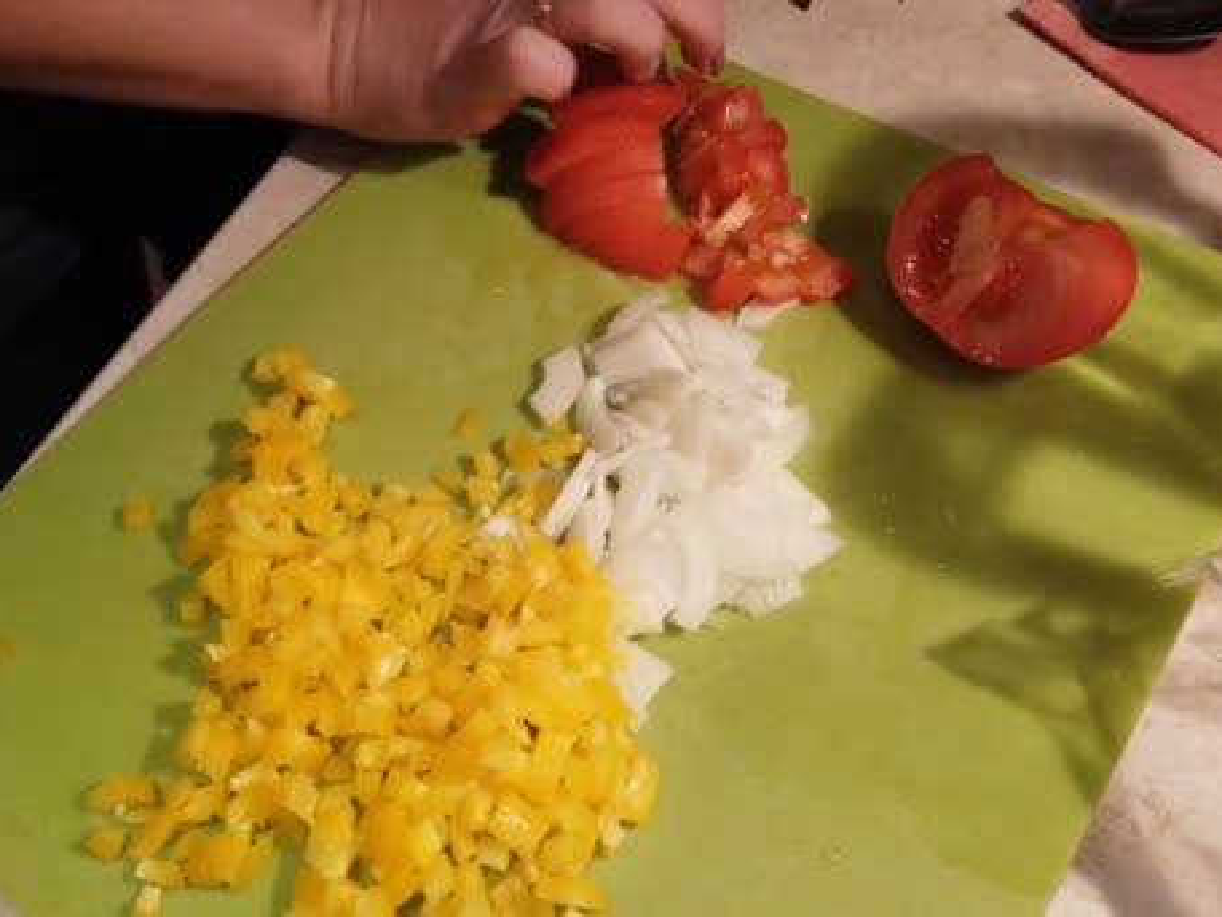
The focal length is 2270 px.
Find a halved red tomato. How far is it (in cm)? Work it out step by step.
Position in the image: (1006, 266)
Edge pixels: (893, 221), (1121, 315)
Apparent size = √((1121 - 893)² + (315 - 221)²) = 247 px
Physical size ≈ 7.0 cm
Depth = focal length × physical size / apparent size = 2270 × 7.0 / 247 = 64.3 cm
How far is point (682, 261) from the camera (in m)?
0.672
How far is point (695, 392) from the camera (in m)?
0.631
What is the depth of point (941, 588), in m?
0.614
